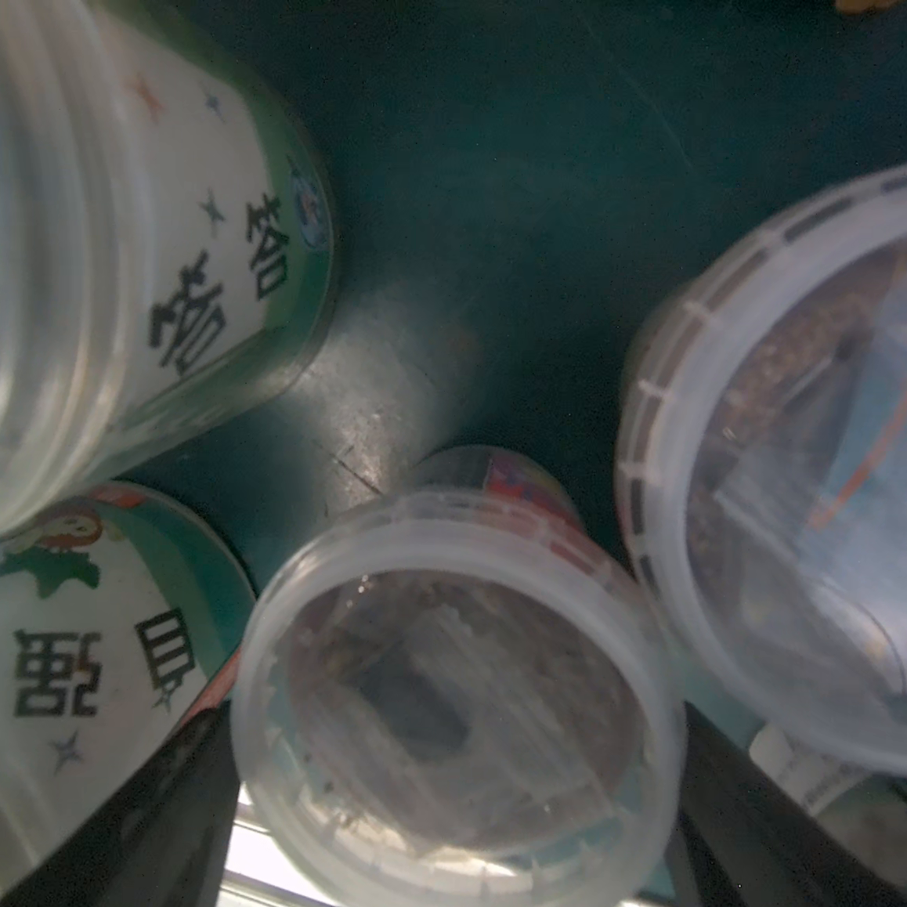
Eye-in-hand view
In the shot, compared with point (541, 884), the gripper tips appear higher.
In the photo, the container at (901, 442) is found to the right of the gripper.
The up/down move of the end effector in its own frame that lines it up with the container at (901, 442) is 0.058 m up.
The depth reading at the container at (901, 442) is 0.066 m.
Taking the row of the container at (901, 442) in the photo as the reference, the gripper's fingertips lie below it.
